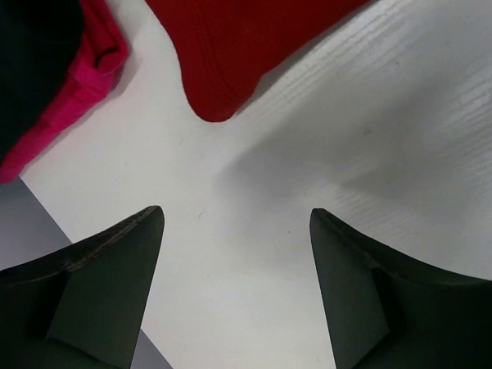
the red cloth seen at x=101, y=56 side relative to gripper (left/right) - left
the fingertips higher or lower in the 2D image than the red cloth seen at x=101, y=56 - lower
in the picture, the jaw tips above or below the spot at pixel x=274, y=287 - above
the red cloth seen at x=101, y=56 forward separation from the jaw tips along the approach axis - 8 centimeters
